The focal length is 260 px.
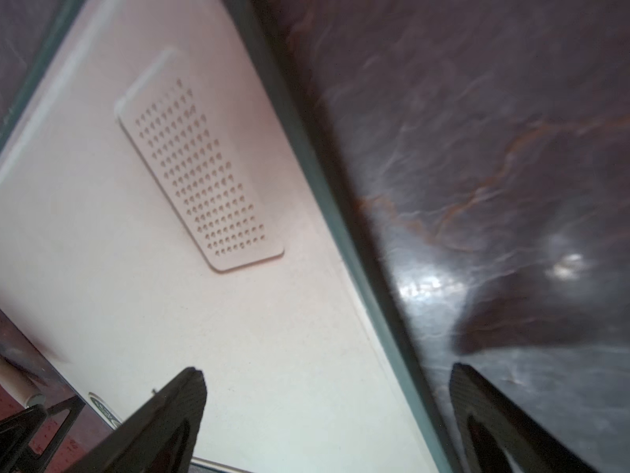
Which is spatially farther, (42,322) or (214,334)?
(42,322)

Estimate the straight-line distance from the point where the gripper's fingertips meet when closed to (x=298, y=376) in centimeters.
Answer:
4.4

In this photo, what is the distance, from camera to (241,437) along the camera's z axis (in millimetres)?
199

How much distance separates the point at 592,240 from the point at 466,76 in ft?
0.166

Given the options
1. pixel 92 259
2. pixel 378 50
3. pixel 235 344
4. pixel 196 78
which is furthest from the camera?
pixel 92 259

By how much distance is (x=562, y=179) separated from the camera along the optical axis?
0.062 m

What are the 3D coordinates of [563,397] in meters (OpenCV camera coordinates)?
(0.087, 0.052, 0.089)

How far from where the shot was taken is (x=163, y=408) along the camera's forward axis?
2.96 inches

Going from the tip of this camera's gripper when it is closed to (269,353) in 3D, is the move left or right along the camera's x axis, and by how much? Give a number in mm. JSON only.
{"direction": "left", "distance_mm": 26}

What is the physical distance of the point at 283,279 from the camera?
0.110 meters

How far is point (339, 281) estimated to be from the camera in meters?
0.099

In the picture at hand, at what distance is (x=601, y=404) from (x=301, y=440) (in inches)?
5.70

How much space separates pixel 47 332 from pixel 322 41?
1.174 feet

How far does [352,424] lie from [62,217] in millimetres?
193

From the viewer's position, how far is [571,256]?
0.069m

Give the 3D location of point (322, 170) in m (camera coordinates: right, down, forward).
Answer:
(0.002, -0.020, 0.083)

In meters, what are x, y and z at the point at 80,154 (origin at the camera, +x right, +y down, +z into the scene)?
(-0.107, -0.035, 0.125)

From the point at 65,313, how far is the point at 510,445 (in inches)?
11.73

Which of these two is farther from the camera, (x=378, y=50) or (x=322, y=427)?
(x=322, y=427)

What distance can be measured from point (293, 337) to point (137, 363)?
16.0cm

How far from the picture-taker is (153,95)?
0.312ft

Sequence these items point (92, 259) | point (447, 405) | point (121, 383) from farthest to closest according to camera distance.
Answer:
point (121, 383)
point (92, 259)
point (447, 405)

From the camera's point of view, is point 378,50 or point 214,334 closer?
point 378,50

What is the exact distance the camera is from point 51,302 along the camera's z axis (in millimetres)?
226

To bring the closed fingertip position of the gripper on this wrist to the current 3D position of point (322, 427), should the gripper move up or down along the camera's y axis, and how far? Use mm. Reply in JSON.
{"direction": "down", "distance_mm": 48}

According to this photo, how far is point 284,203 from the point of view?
0.307ft

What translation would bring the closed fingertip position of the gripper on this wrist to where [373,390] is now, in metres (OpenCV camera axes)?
(0.023, 0.014, 0.023)
